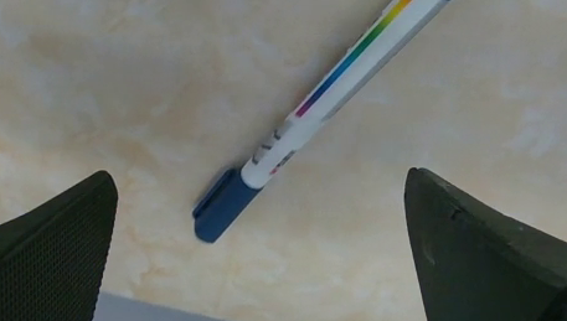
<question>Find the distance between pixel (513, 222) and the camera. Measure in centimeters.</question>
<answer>11.1 centimeters.</answer>
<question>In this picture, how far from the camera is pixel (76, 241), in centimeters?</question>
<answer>11.2 centimeters.</answer>
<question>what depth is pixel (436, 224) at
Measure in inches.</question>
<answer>5.0 inches.</answer>
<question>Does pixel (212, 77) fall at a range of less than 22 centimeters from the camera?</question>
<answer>Yes.</answer>
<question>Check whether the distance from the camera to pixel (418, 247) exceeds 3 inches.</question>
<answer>Yes.</answer>
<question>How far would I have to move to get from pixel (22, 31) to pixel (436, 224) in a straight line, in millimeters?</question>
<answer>137 millimeters.</answer>
